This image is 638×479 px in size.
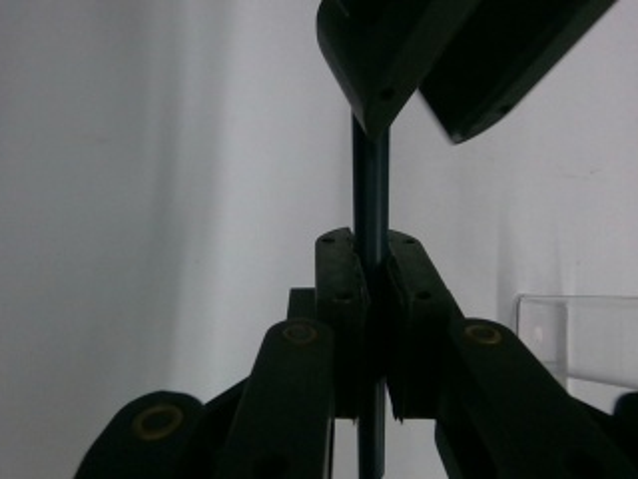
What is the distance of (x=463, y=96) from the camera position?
94 mm

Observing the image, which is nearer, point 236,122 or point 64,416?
point 64,416

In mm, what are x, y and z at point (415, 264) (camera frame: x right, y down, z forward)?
(19, 5, 84)

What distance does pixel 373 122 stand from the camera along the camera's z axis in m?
0.07

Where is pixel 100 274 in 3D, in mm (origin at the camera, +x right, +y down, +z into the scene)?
(-73, 12, 144)

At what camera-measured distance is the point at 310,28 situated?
198mm

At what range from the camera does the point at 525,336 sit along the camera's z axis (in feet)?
0.83

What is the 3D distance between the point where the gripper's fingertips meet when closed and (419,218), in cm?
12.2

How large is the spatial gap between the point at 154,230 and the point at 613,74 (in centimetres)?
39.1

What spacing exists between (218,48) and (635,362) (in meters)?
0.24

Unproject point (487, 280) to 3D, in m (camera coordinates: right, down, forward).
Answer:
(0.098, 0.024, 0.250)

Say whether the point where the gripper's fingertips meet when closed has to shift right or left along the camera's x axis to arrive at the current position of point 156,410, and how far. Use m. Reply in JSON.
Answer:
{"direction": "left", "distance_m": 0.032}

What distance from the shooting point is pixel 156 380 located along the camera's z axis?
151mm

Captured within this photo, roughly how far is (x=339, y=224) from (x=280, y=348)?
0.14 meters

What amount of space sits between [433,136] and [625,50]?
0.27 m

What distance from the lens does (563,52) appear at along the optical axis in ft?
0.27

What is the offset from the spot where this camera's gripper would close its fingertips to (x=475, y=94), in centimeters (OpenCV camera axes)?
(2.3, -3.9, -2.1)

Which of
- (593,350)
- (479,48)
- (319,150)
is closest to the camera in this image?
(479,48)

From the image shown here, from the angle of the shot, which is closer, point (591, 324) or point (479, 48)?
point (479, 48)

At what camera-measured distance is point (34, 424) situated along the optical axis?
13.2 centimetres

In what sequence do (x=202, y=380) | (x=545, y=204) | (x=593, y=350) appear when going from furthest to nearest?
1. (x=545, y=204)
2. (x=593, y=350)
3. (x=202, y=380)

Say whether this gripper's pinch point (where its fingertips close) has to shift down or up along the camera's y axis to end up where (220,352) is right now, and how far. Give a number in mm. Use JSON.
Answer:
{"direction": "down", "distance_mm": 34}

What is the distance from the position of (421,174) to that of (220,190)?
11.1 centimetres

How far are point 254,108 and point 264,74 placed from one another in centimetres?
1.6

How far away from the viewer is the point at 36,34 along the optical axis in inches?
5.51

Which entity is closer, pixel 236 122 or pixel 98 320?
pixel 98 320

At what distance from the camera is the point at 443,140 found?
24.0cm
